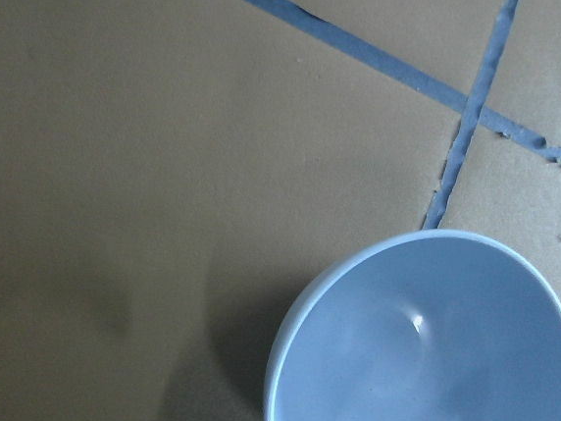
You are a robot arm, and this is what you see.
So how far away from us is pixel <274, 304> in this picture? In mm, please.
It's roughly 210 mm from the lens.
Which object, pixel <1, 364> or pixel <378, 90>, has more distance to the camera?
pixel <378, 90>
How far does pixel <536, 260> lie from the point of view of this shot? In mm, please.
Estimated at 247 mm.
How far is pixel <196, 218> from where the picture was taken? In mm, please.
I'd say 201 mm.
How distant is pixel <1, 364> from pixel <536, 260>? In mm, please.
Straight line: 262 mm.
Pixel <315, 377> is how far from the camera? In mm, please.
Pixel <315, 377> sits about 204 mm away.
